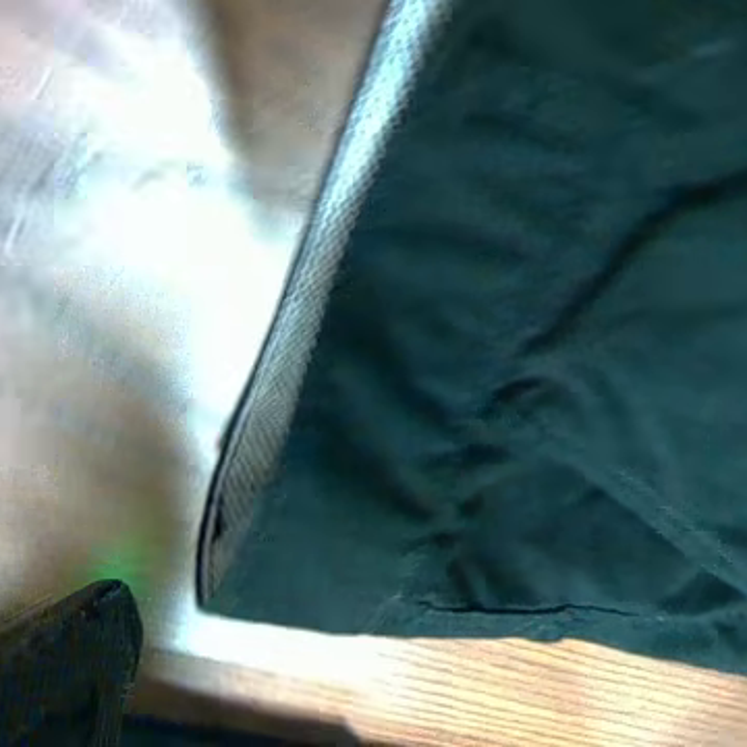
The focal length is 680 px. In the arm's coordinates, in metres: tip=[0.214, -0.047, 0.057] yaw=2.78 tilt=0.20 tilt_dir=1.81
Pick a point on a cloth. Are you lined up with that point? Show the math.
Cloth: pixel (712, 364)
Where the gripper would land: (423, 372)
Error right in the image ~ 0.068 m
Error up in the image ~ -0.006 m
Image right, in the arm's axes = (cos(yaw), sin(yaw)) = (cos(2.78), sin(2.78)) = (-0.935, 0.354)
Image up, in the arm's axes = (-sin(yaw), cos(yaw)) = (-0.354, -0.935)
Move = error right * image right + error up * image up = 0.068 * (-0.935, 0.354) + (-0.006) * (-0.354, -0.935) = (-0.061, 0.030) m
Target = tip + move = (0.214, -0.047) + (-0.061, 0.030) = (0.153, -0.017) m
Length of the move = sqrt((-0.061)**2 + 0.030**2) = 0.068 m
Lined up (within 0.02 m)? 0.068 >= 0.02, so no
